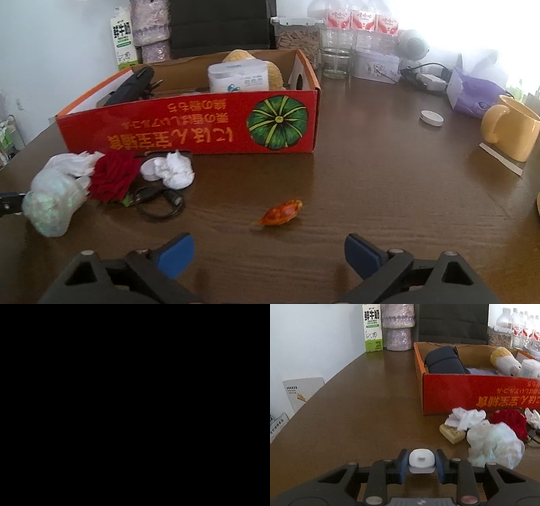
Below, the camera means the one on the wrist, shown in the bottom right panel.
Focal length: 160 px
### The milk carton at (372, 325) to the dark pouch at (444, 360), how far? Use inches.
About 16.6 inches

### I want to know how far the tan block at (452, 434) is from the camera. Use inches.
About 8.2 inches

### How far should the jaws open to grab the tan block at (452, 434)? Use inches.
About 0.8 inches

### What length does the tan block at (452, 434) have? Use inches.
About 1.4 inches

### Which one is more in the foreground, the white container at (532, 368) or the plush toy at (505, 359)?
The white container

